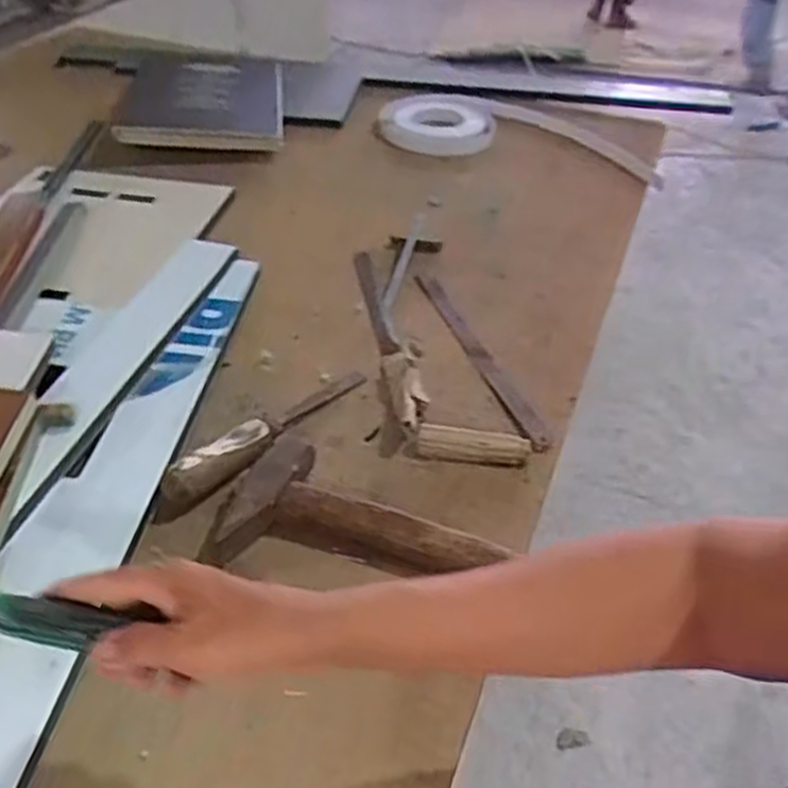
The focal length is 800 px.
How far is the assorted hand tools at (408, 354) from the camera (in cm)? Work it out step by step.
Endpoints: (364, 251), (490, 464)
Physical size: about 26.5 cm
Size in pixels = sqrt((490 - 364)^2 + (464 - 251)^2) = 247 px
Depth = focal length * physical size / size in pixels = 800 * 26.5 / 247 = 85.8 cm
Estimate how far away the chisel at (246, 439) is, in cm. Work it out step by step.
Endpoints: (153, 524), (360, 373)
Physical size: about 23.2 cm
Size in pixels = sqrt((360 - 153)^2 + (524 - 373)^2) = 256 px
Depth = focal length * physical size / size in pixels = 800 * 23.2 / 256 = 72.5 cm
